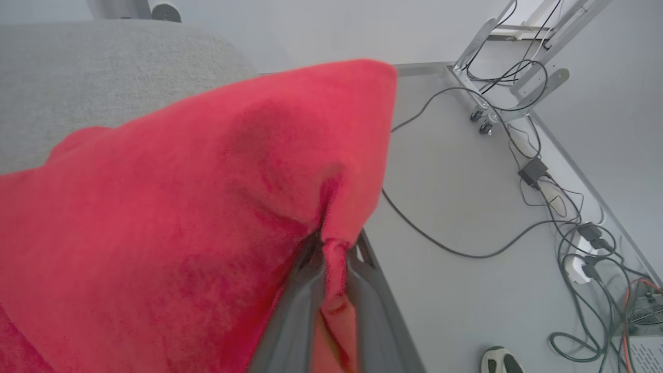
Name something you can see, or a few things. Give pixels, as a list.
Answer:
- cabled floor (465, 217)

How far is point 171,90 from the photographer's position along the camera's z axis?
0.246 metres

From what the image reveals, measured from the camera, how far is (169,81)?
0.822 feet
